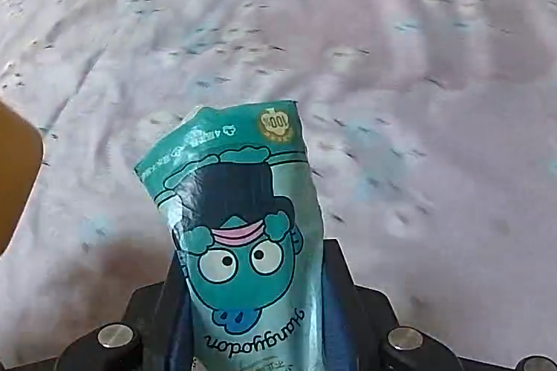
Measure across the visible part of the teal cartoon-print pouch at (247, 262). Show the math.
Physical size ≈ 3.2 cm
Edges: (184, 277), (323, 246)
Size in pixels = √((323 − 184)² + (277 − 246)²) = 142 px
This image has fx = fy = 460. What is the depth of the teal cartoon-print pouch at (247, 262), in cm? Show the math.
Depth = focal length × physical size / size in pixels = 460 × 3.2 / 142 = 10.4 cm
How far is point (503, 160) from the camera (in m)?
0.23
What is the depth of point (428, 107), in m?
0.27
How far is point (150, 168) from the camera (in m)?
0.11
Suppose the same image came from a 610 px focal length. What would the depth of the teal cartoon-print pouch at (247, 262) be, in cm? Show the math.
Depth = focal length × physical size / size in pixels = 610 × 3.2 / 142 = 13.7 cm
